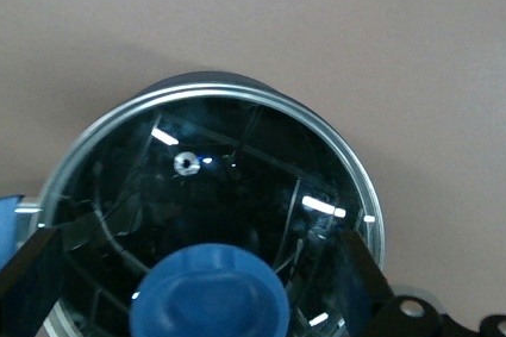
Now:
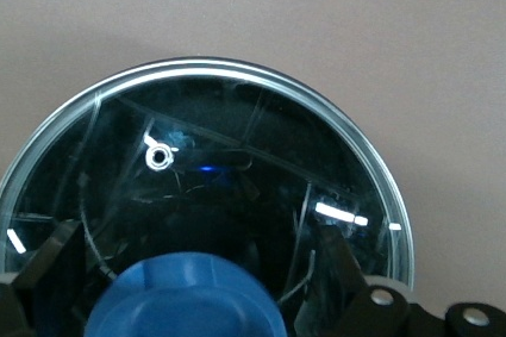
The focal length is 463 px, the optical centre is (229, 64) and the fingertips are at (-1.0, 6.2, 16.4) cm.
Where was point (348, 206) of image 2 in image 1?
[329, 200]
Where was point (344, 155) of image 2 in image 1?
[330, 159]
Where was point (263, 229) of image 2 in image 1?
[261, 218]
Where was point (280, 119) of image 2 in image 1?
[279, 129]
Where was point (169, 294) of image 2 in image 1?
[199, 275]
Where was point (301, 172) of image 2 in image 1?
[292, 169]
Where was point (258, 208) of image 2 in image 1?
[257, 201]
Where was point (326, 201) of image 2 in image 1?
[312, 195]
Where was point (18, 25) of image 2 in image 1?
[44, 30]
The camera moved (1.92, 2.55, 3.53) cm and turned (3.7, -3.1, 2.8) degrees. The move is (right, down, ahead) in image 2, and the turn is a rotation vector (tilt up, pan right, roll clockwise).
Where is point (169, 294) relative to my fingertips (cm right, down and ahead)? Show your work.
Match in image 1: (199, 275)
Lens distortion: small
Corrected for the turn = (199, 275) rotated by (-3.7, 3.1, -2.8) degrees = (235, 313)
Parallax in x = 235 - 169 = 66 px
Pixels from centre = 235 - 229 = 6 px
Depth = (focal length * move right - pixels from centre * move ahead) / parallax = (463 * 1.92 - 6 * 3.53) / 66 = (888.96 - 21.18) / 66 = 867.78 / 66 = 13.1 cm
Right of the camera = (x - centre x) * depth / focal length = (169 - 229) * 13.1 / 463 = -1.7 cm
Down from the camera = (y - centre y) * depth / focal length = (294 - 64) * 13.1 / 463 = 6.5 cm
Offset = (right, down, depth) - fingertips = (-1.7, 6.5, 13.1) - (-1.0, 6.2, 16.4) = (-0.7, 0.3, -3.3) cm
Between the fingers? maybe
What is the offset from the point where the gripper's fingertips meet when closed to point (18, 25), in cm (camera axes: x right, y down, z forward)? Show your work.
Match in image 1: (44, 30)
Lens distortion: small
Corrected for the turn = (44, 30) rotated by (-3.7, 3.1, -2.8) degrees = (72, 69)
Parallax in x = 72 - 18 = 54 px
Pixels from centre = 72 - 229 = -157 px
Depth = (focal length * move right - pixels from centre * move ahead) / parallax = (463 * 1.92 - (-157) * 3.53) / 54 = (888.96 - (-554.21)) / 54 = 1443.17 / 54 = 26.7 cm
Right of the camera = (x - centre x) * depth / focal length = (18 - 229) * 26.7 / 463 = -12.2 cm
Down from the camera = (y - centre y) * depth / focal length = (25 - 64) * 26.7 / 463 = -2.2 cm
Offset = (right, down, depth) - fingertips = (-12.2, -2.2, 26.7) - (-1.0, 6.2, 16.4) = (-11.2, -8.4, 10.3) cm
Between the fingers? no
